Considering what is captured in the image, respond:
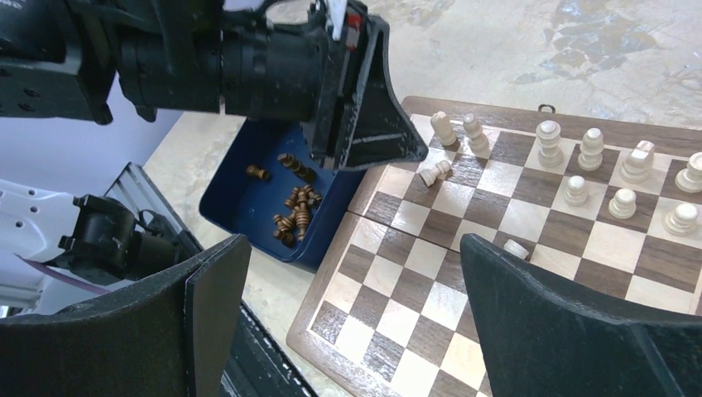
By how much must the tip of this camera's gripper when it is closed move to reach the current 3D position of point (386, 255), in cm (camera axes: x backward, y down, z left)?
(-18.0, 3.1, -2.8)

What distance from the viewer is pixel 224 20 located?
0.642ft

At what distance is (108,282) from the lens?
1.356ft

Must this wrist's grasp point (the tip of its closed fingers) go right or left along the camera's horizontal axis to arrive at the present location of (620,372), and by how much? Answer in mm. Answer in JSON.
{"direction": "right", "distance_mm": 46}

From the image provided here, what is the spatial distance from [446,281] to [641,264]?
0.132m

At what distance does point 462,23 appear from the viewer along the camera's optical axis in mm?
427

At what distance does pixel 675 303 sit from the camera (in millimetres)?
221

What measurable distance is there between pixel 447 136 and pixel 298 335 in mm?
234

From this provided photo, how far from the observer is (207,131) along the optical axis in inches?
23.74

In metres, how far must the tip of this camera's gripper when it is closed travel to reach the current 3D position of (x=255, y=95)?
0.116

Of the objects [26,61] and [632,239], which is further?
[632,239]

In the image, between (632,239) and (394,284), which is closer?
(632,239)

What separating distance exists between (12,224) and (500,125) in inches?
18.23

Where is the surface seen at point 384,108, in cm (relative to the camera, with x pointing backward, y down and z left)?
(-24.7, -6.6, -1.8)

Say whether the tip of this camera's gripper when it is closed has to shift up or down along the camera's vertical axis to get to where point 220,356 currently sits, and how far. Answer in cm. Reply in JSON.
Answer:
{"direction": "down", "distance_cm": 3.5}

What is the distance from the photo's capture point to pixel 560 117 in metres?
0.303

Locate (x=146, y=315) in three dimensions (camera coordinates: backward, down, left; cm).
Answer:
(-7.7, 2.4, 4.6)

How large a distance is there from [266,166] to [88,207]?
0.205m

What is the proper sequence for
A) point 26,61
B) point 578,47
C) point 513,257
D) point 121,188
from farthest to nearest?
point 121,188, point 578,47, point 26,61, point 513,257

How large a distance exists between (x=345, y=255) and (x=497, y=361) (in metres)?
0.245

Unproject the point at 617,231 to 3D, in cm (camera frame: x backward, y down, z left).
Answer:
(-25.0, 1.9, -18.3)

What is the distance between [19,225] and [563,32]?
0.564 metres

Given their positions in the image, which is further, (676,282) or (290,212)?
(290,212)

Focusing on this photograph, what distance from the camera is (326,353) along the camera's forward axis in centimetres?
32.1

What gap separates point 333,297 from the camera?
1.113ft

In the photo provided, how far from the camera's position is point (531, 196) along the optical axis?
0.288 m

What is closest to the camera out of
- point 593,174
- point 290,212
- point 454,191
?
point 593,174
